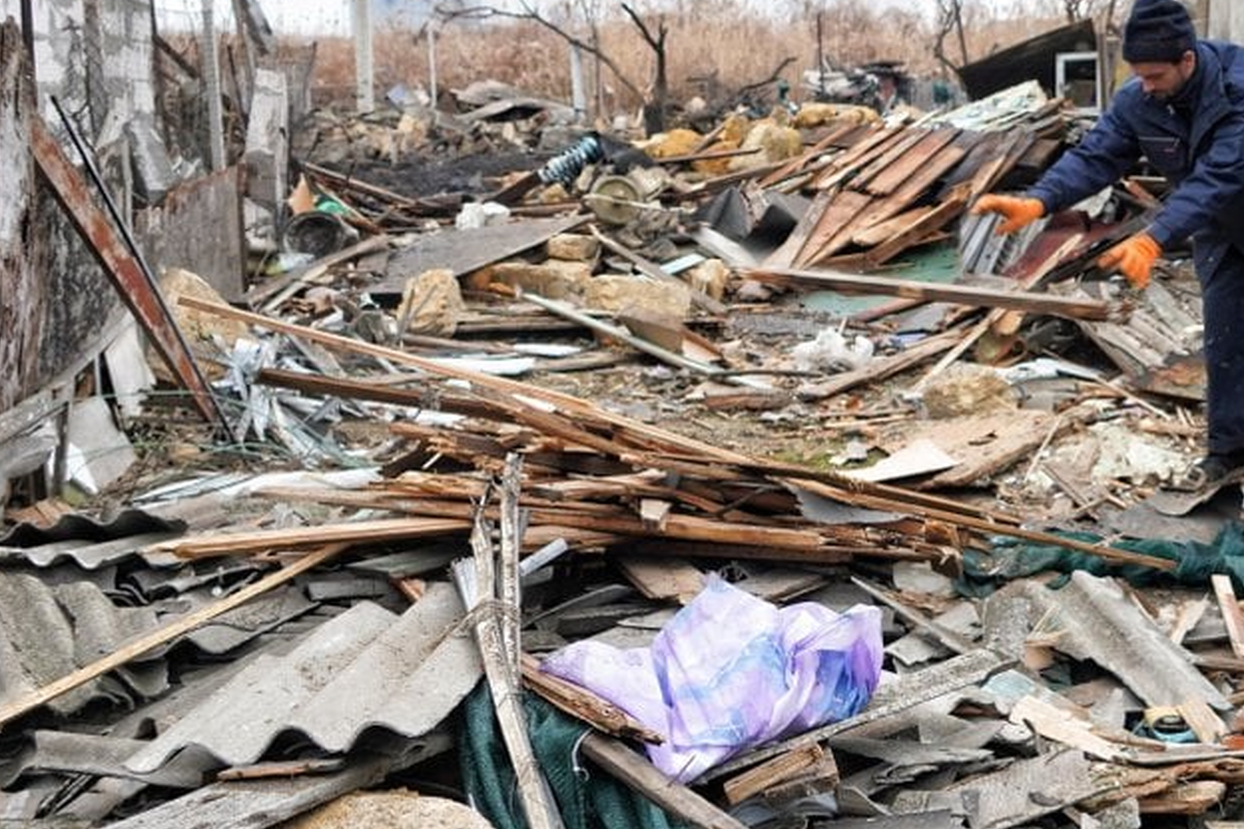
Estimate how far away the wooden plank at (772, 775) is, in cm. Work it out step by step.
Endpoints: (725, 797), (835, 761)
Physical size ≈ 25.2 cm
Apparent size = √((835 - 725)² + (797 - 761)²) = 116 px
Focal length ≈ 1610 px
Distance = focal length · physical size / apparent size = 1610 · 25.2 / 116 = 349.8 cm
